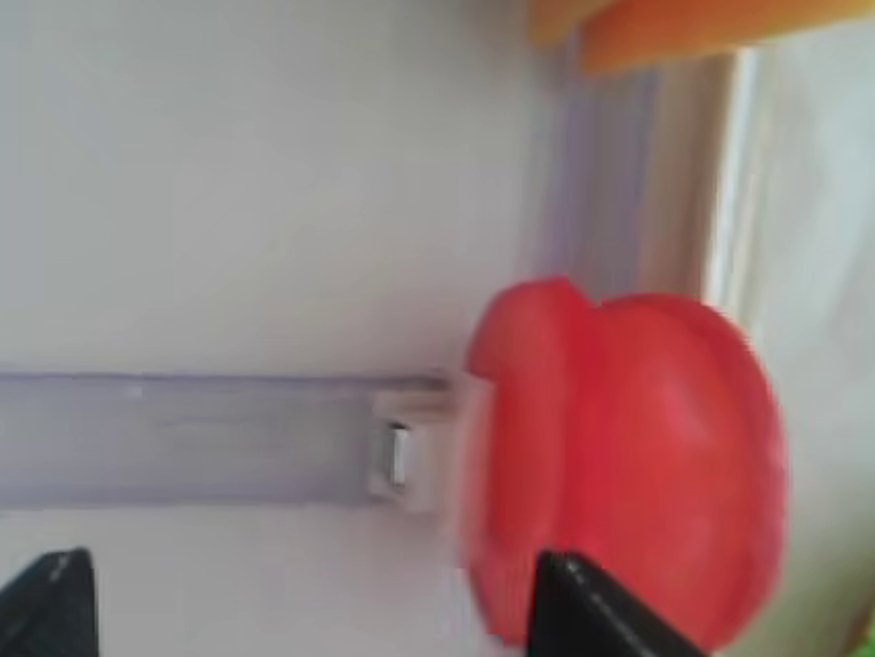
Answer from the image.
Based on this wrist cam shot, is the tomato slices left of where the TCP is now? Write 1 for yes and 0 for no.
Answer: 0
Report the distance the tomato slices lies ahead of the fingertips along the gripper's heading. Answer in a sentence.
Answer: Along the tool axis, the tomato slices sit beyond the tool tip by 3.1 inches.
